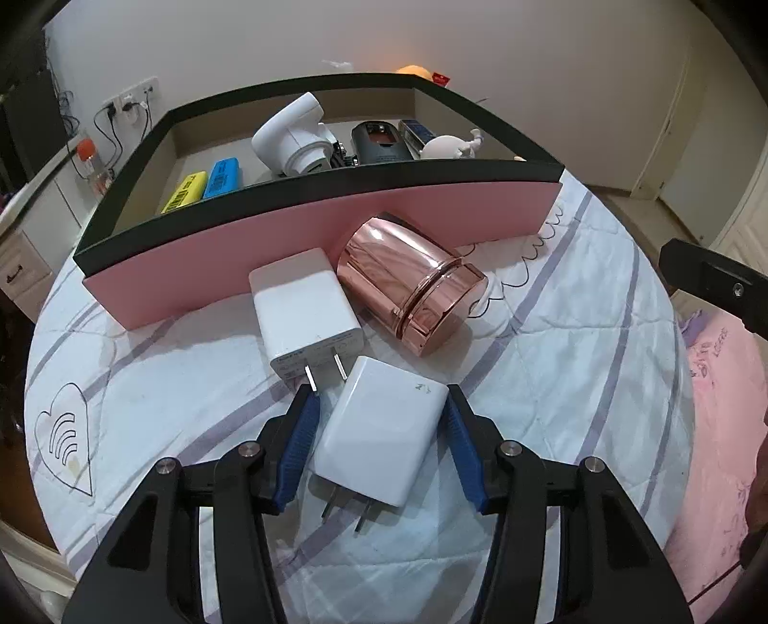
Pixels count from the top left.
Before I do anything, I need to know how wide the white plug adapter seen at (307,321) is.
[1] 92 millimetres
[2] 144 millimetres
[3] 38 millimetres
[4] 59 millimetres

3

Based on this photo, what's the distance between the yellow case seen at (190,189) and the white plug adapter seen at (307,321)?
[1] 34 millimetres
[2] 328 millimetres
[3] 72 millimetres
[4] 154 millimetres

4

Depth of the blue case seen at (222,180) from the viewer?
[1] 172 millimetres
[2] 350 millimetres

1

